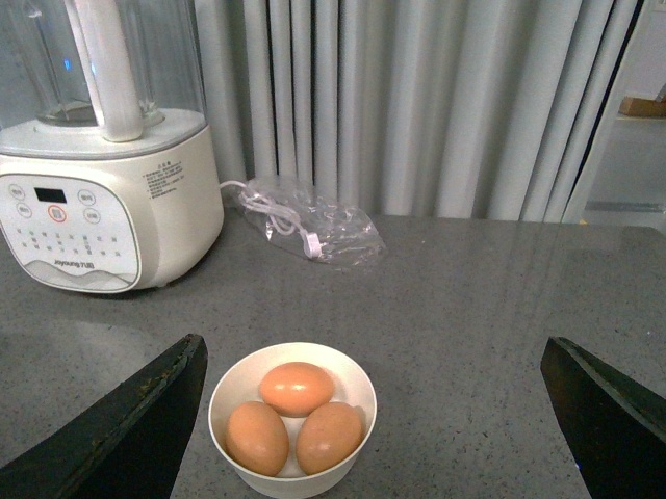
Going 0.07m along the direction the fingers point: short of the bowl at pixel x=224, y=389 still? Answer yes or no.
yes
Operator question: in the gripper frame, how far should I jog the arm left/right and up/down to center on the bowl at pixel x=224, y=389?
0.090m left and 0.171m down
